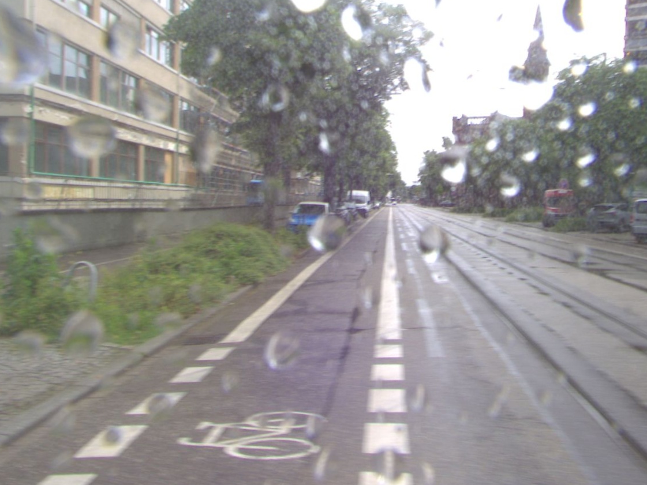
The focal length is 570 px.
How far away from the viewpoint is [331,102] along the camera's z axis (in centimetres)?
2924

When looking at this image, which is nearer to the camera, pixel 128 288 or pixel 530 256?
pixel 128 288

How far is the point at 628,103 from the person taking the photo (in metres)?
31.4

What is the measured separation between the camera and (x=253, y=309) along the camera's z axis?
27.2 feet

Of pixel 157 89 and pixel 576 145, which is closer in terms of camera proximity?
pixel 576 145

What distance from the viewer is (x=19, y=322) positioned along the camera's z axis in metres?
6.47

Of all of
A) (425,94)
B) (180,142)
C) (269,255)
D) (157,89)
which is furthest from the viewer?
(180,142)

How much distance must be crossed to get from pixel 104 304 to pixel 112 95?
30634mm

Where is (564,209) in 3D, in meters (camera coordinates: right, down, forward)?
(15.88, -2.10, 35.96)

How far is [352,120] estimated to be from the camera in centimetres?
2875

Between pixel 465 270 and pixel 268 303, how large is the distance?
5288 millimetres

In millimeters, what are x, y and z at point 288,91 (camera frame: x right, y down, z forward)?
(-894, -3858, 14987)

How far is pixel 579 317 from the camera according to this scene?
286 inches

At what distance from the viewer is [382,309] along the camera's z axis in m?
8.03

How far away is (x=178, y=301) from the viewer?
25.9 ft

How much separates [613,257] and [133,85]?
30714mm

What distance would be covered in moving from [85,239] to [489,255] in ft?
34.8

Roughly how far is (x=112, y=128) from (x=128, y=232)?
64.5ft

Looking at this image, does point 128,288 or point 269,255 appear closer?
point 128,288

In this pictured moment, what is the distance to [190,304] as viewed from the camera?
7.86 m

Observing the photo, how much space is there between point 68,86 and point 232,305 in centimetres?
2541

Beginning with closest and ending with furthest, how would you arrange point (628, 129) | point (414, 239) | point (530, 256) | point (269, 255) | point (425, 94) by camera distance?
point (269, 255) → point (530, 256) → point (414, 239) → point (425, 94) → point (628, 129)

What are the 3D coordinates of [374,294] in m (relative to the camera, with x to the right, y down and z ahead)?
(0.84, 0.81, 9.25)
